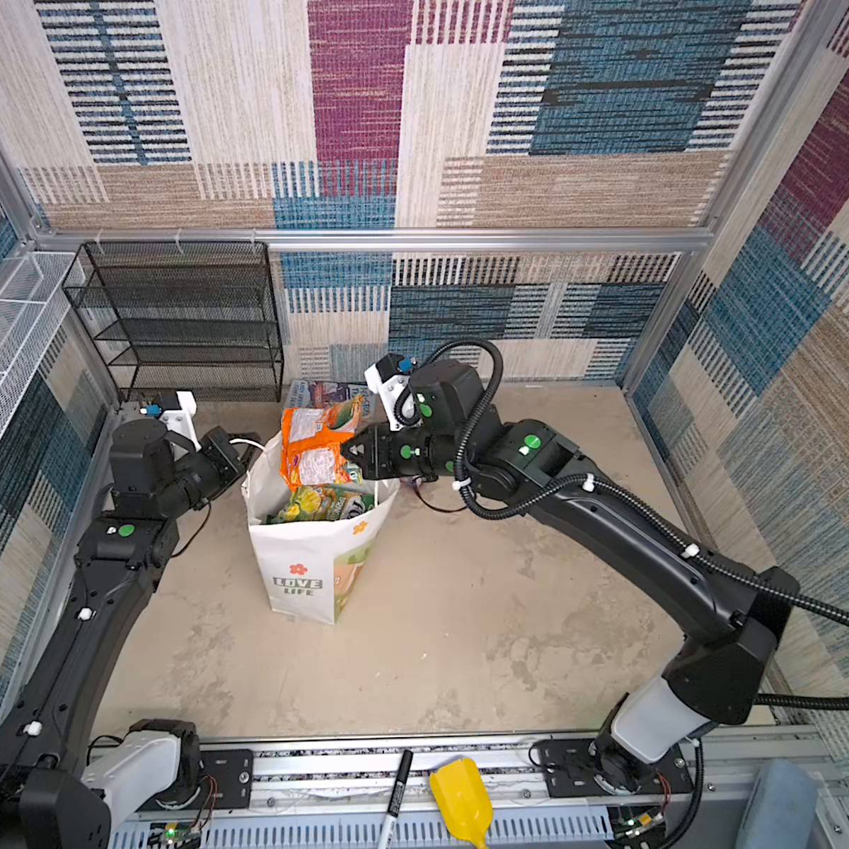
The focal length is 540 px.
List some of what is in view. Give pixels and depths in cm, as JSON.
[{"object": "white wire mesh basket", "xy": [16, 322], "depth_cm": 86.1}, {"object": "yellow plastic scoop", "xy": [462, 792], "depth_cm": 73.3}, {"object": "black wire shelf rack", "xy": [148, 299], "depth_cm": 107.2}, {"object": "grey blue padded stool", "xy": [782, 810], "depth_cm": 69.5}]
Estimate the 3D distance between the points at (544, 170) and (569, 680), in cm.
83.6
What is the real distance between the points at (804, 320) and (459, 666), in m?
0.732
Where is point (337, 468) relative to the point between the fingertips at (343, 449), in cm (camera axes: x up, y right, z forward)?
-2.4, -0.8, 0.1
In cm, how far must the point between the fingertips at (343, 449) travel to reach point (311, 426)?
6.6
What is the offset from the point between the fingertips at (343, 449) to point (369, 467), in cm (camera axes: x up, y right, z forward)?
-1.9, 3.2, -9.7
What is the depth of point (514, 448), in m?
0.507
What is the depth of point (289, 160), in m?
0.879
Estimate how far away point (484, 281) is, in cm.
108.8
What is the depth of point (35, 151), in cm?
85.2
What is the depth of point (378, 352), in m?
1.208
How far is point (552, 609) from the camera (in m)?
0.908
